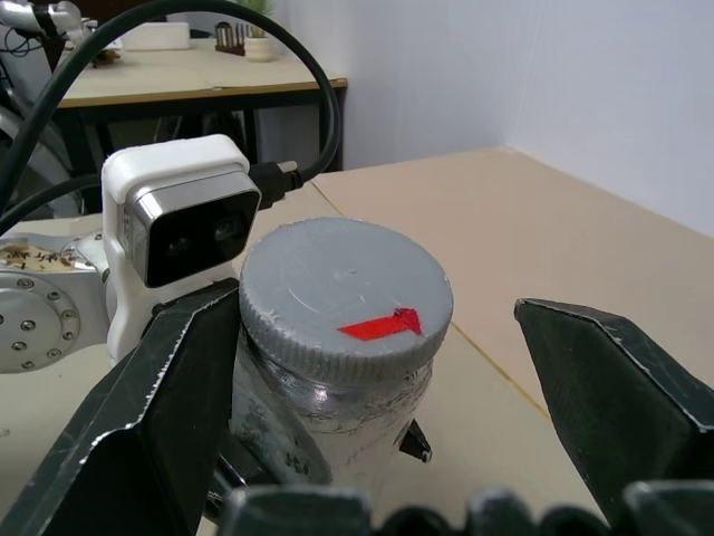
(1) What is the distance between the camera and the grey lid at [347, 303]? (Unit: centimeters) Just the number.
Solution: 9.0
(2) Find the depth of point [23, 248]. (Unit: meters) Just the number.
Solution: 0.194
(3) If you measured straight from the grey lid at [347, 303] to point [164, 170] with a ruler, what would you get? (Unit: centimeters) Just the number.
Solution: 8.3
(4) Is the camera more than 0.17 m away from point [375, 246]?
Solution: no
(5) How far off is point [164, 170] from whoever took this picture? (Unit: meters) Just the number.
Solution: 0.137
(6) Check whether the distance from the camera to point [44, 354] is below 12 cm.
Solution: no
